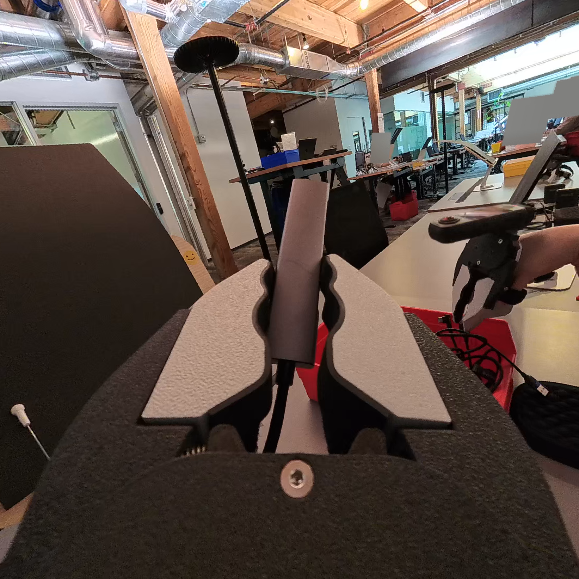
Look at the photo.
If you stretched a string from point column 13, row 199 straight to the long grey hub at pixel column 301, row 234, how long would it be? (Unit: inches) Number only.
17.9
Please report the distance between the lens and the long grey hub at pixel column 301, row 234. (Unit: inches) Number only.
5.6
How much farther away does point column 173, row 111 sit than the red bin at pixel column 498, row 339? (Unit: inches) Number only.
89.2
Could you figure out which of the table at pixel column 566, row 344 and the black panel at pixel column 53, row 289 is farther away?
table
I'd like the distance from the camera to point column 13, row 199. (Unit: inches) Number only.
15.2
